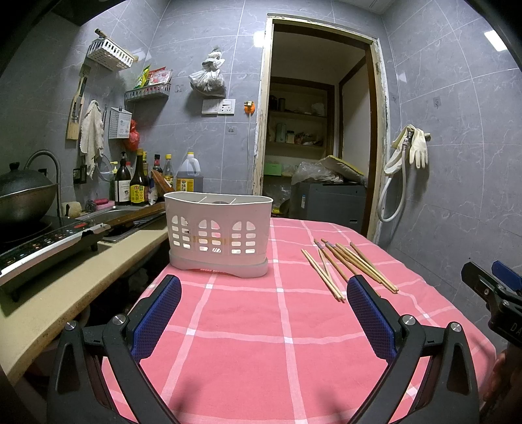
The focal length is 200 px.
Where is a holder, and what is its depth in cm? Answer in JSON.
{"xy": [219, 235], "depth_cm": 30.7}
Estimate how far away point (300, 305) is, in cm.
25.3
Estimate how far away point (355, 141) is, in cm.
161.9
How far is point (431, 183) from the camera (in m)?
0.70
